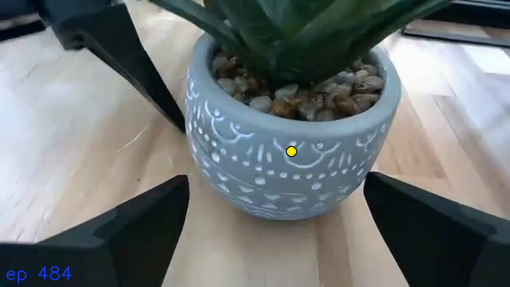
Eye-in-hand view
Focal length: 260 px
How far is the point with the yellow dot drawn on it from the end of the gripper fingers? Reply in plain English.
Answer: From the end effector fingertips to the point with the yellow dot drawn on it it is 0.029 m.
